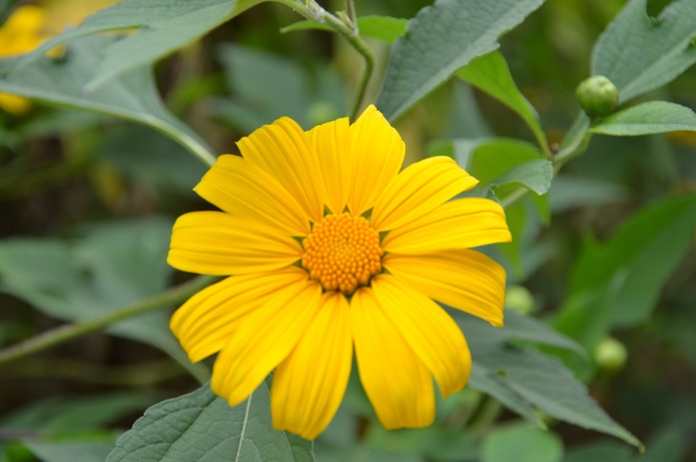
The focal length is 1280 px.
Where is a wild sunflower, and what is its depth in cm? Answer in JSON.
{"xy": [337, 272], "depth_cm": 38.4}
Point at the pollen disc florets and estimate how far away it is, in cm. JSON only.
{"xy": [342, 252], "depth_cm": 38.7}
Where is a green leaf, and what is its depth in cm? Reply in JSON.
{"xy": [548, 388], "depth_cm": 43.4}
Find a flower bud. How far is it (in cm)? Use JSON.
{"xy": [597, 96], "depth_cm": 41.5}
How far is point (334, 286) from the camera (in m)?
0.387
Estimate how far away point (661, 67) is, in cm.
42.8
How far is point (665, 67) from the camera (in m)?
0.425
